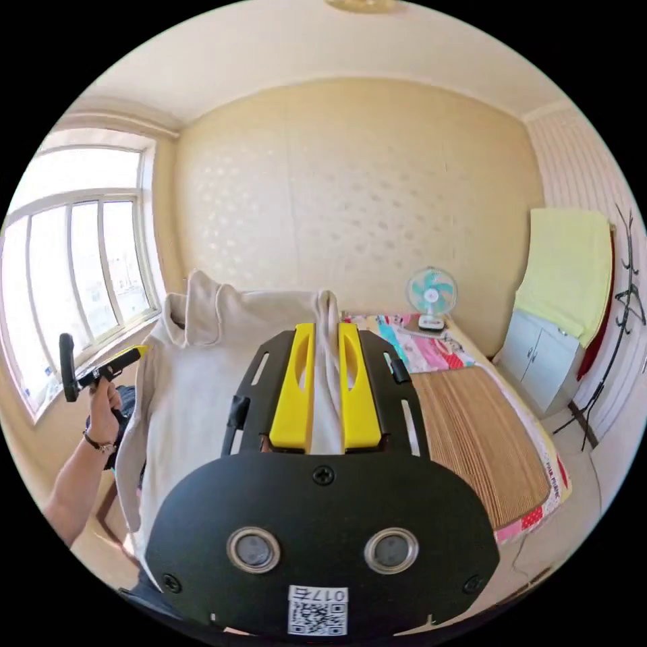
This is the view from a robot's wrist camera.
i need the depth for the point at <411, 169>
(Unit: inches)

Its depth is about 46.6 in.

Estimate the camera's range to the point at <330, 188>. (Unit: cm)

Looks like 137.6 cm.

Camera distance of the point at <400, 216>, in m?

Depth: 1.376 m.

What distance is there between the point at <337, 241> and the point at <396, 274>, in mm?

Straight line: 589 mm.

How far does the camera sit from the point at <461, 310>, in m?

I'd estimate 1.568 m.

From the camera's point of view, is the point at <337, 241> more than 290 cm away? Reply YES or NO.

NO

